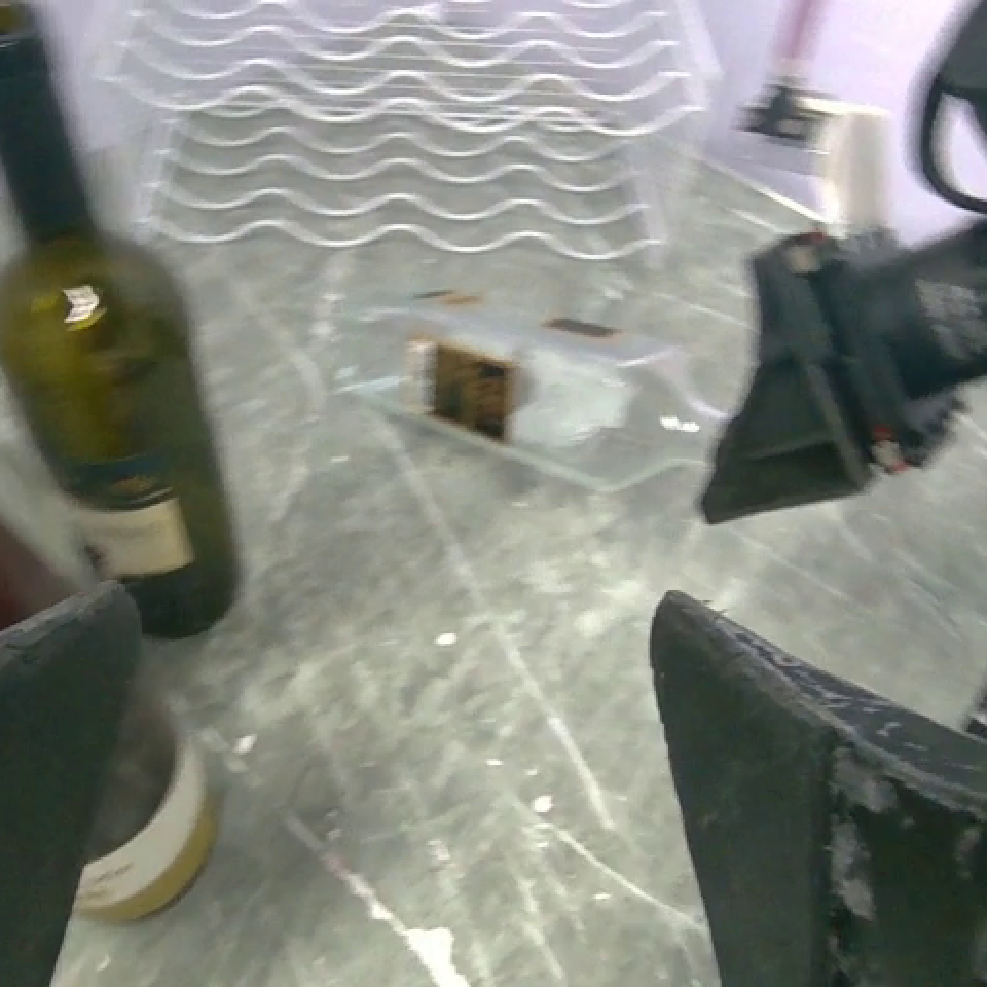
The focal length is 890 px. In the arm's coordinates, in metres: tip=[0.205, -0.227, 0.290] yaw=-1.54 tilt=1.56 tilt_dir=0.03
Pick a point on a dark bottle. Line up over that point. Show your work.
Dark bottle: at (87, 307)
Where the gripper would land: (360, 954)
Error right in the picture ≈ -0.103 m
Error up in the picture ≈ 0.152 m
Picture right, in the arm's axes = (cos(yaw), sin(yaw)) = (cos(-1.54), sin(-1.54)) = (0.031, -1.000)
Picture up, in the arm's axes = (-sin(yaw), cos(yaw)) = (1.000, 0.031)
Move = error right · picture right + error up · picture up = -0.103 · (0.031, -1.000) + 0.152 · (1.000, 0.031) = (0.149, 0.108) m
Target = tip + move = (0.205, -0.227) + (0.149, 0.108) = (0.354, -0.119) m
Distance to move = √(0.149² + 0.108²) = 0.184 m
Lined up already (within 0.02 m)? 0.184 ≥ 0.02, so no
